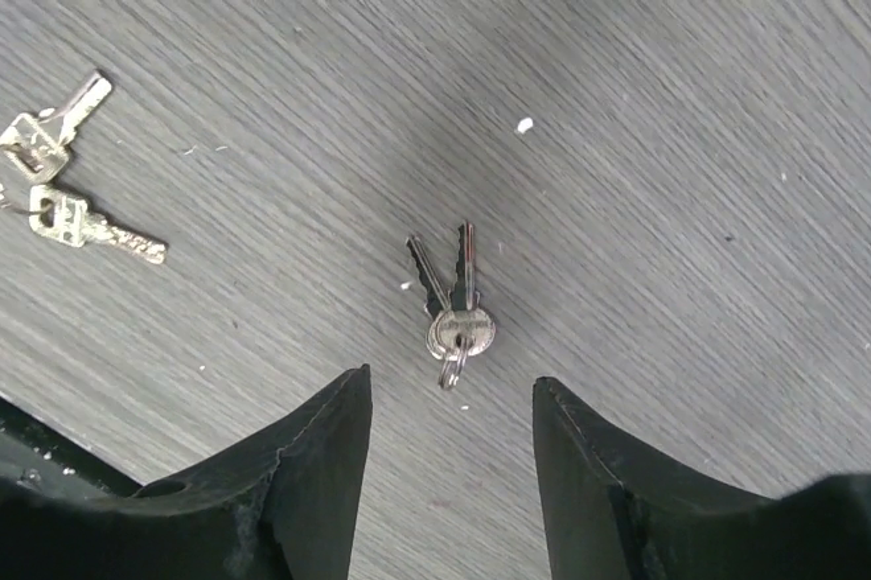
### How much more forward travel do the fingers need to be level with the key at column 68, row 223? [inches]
About 2.1 in.

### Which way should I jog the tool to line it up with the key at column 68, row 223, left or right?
Left.

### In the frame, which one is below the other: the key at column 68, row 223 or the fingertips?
The fingertips.

